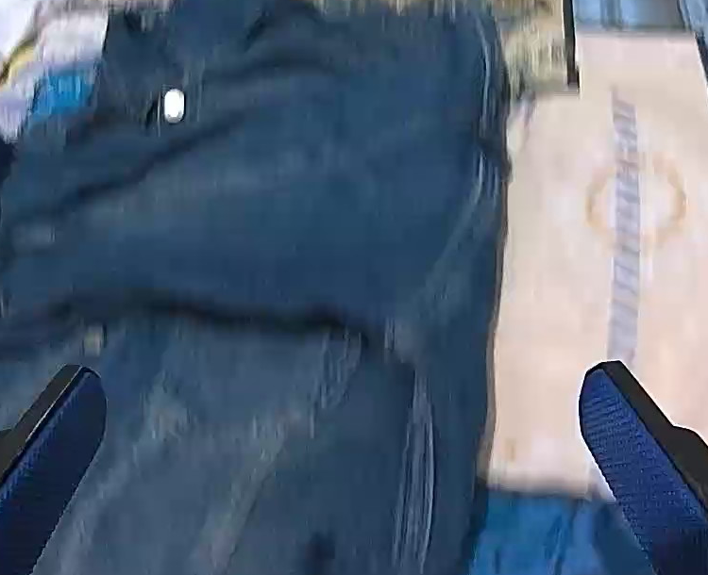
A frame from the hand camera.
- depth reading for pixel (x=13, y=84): 52.0 centimetres
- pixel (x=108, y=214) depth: 39.5 centimetres
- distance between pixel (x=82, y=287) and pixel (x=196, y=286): 12.2 centimetres
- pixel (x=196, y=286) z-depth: 30.7 centimetres
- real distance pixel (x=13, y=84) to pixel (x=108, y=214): 27.7 centimetres
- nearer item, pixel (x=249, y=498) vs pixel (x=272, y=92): Pixel (x=249, y=498)
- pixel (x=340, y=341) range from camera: 27.4 centimetres
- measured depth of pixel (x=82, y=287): 37.2 centimetres
